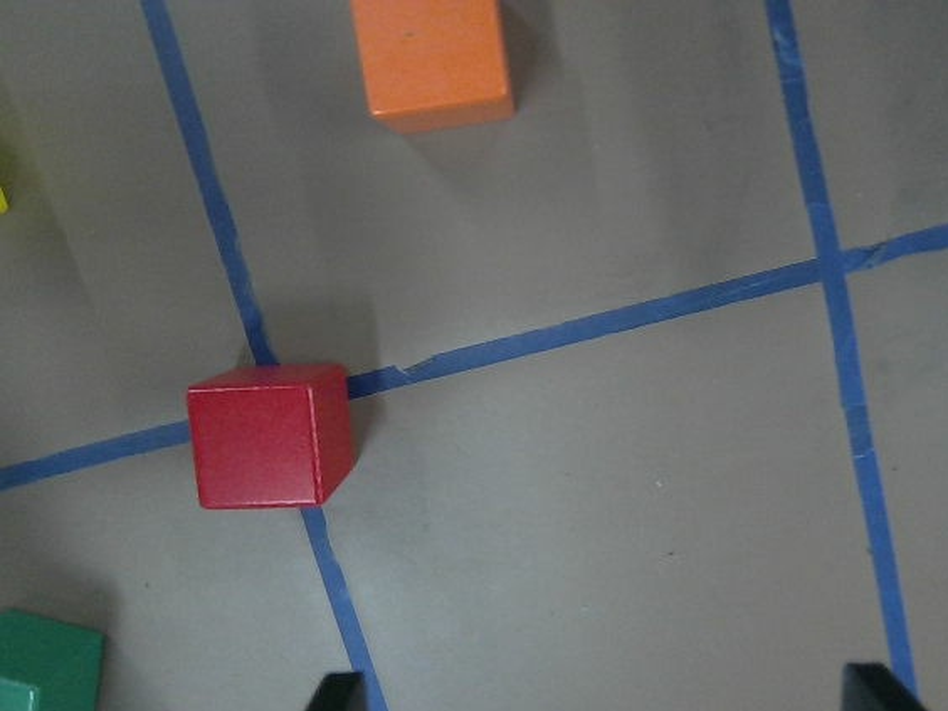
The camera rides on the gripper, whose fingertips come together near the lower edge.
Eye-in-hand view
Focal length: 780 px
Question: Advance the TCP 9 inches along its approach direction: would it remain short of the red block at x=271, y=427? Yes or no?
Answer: no

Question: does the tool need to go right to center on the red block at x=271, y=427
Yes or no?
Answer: no

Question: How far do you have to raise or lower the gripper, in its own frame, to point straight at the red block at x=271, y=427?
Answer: up 1.4 inches

